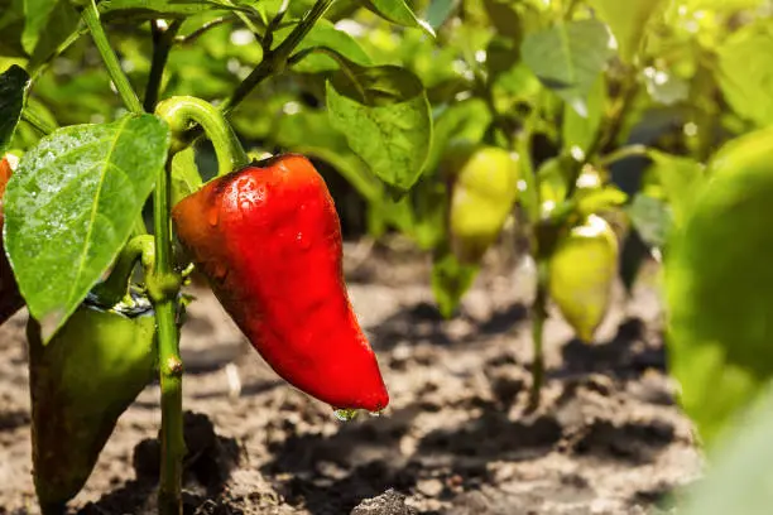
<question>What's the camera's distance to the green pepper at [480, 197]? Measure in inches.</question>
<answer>41.8 inches</answer>
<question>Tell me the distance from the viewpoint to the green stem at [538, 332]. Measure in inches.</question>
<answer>44.4 inches</answer>
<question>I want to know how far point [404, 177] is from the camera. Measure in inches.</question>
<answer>31.9 inches</answer>
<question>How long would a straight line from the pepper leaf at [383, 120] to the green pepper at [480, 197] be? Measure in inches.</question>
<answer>10.6 inches</answer>
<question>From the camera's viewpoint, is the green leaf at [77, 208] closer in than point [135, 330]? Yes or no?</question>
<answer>Yes</answer>
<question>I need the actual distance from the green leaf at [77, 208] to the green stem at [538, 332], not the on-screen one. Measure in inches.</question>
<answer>22.3 inches</answer>
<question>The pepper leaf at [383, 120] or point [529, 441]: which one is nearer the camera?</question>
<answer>The pepper leaf at [383, 120]</answer>
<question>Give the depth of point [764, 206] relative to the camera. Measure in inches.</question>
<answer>17.8 inches</answer>
